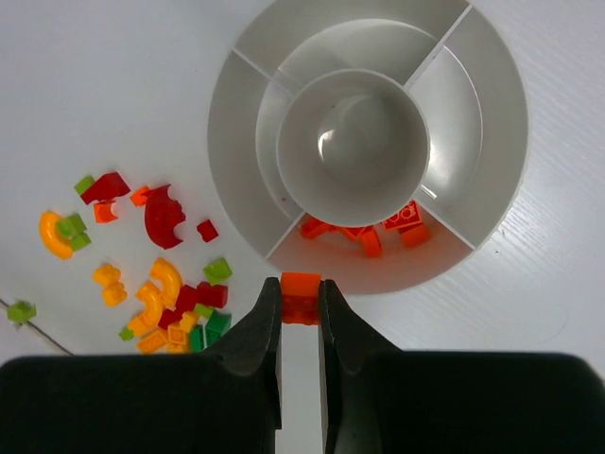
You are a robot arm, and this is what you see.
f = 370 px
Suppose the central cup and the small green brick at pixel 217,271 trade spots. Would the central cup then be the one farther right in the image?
no
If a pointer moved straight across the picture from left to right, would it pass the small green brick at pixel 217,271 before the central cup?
yes
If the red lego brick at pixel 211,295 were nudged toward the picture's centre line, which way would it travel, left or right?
right
